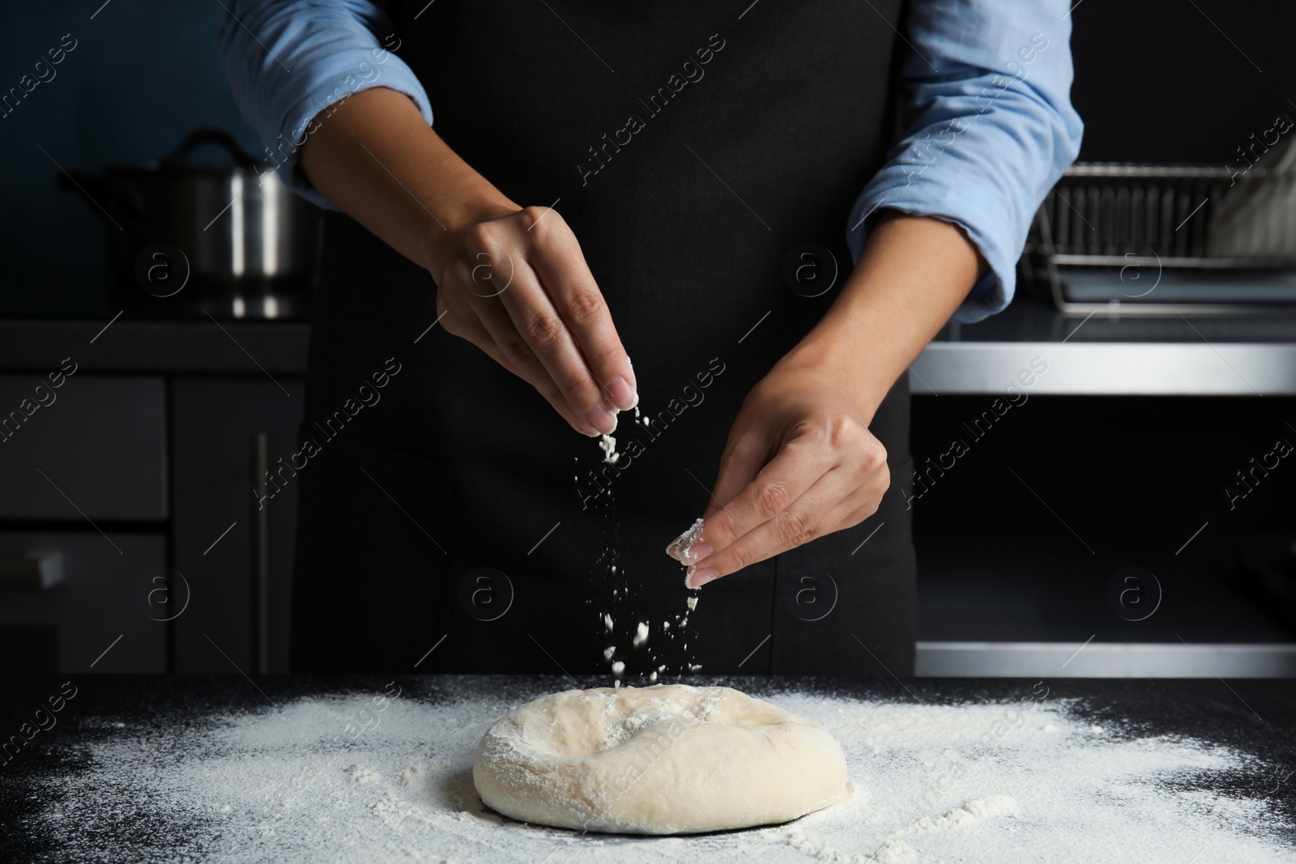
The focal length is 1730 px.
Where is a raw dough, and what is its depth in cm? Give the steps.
Position in the image: (658, 762)
Endpoints: (473, 762), (844, 762)
Apparent size = 844 - 473 = 371 px
Real size ~ 21.0 cm
Distance from the camera = focal length * real size / apparent size = 1730 * 21.0 / 371 = 97.9 cm
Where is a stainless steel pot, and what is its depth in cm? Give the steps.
Position in the image: (206, 235)
Endpoints: (64, 183), (315, 268)
Apparent size = sqrt((315 - 64)**2 + (268 - 183)**2) = 265 px
Real size ~ 28.5 cm
Distance from the camera = focal length * real size / apparent size = 1730 * 28.5 / 265 = 186.1 cm
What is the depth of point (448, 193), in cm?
105.7
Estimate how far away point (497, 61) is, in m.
1.224
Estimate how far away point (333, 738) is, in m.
1.066
